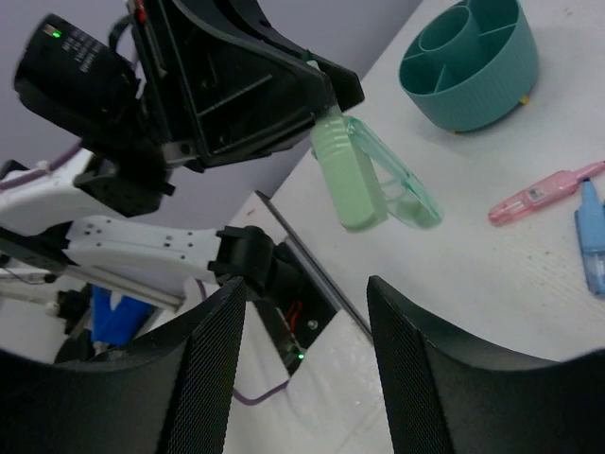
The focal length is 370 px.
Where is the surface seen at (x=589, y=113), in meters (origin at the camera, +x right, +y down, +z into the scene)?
(0.294, -0.125, 0.387)

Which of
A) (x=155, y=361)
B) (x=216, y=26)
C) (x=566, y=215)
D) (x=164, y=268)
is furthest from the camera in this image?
(x=164, y=268)

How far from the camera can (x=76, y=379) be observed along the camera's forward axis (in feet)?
0.141

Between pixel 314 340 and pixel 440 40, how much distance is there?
0.416 metres

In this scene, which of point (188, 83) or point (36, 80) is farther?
point (36, 80)

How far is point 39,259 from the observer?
467mm

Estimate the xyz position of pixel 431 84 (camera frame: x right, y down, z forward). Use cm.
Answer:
(16.7, -20.3, 50.7)

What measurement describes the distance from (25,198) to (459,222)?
471mm

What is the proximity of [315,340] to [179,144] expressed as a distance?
1.221 feet

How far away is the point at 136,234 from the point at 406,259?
1.146ft

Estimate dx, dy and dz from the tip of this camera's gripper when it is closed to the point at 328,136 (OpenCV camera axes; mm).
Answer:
(9, -58, 4)

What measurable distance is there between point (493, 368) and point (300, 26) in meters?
0.732

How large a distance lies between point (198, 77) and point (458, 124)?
1.206 ft

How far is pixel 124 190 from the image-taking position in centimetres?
31.2

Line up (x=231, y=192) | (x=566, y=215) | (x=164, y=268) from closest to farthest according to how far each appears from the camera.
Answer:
(x=566, y=215)
(x=164, y=268)
(x=231, y=192)

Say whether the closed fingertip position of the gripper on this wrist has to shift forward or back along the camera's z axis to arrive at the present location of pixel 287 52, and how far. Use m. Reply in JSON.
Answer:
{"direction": "forward", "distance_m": 0.021}

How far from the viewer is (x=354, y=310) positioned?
490mm

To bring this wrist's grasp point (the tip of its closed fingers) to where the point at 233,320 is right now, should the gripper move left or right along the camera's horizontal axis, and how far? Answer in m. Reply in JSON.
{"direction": "left", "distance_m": 0.025}

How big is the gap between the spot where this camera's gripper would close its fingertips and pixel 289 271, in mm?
398

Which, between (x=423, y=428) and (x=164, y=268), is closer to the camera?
(x=423, y=428)

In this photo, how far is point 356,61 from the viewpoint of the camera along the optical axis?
746 millimetres

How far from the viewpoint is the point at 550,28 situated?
1.532ft

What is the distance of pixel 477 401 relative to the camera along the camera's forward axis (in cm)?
5.4

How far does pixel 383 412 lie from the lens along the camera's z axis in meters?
0.394

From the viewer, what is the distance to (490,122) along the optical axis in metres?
0.447

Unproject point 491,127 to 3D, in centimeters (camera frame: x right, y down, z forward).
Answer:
(22.8, -13.3, 46.5)

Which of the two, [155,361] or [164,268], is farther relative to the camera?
[164,268]
